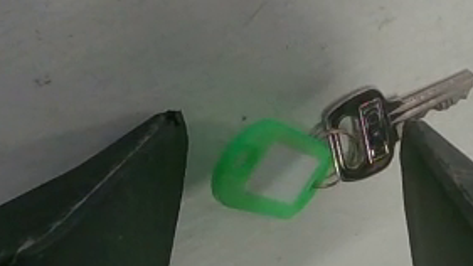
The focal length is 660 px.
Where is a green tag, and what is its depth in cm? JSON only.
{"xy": [271, 169], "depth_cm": 16.7}
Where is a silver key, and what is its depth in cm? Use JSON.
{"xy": [361, 123], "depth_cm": 17.9}
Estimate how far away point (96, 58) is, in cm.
13.9
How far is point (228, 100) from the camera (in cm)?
15.9
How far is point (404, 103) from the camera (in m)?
0.188
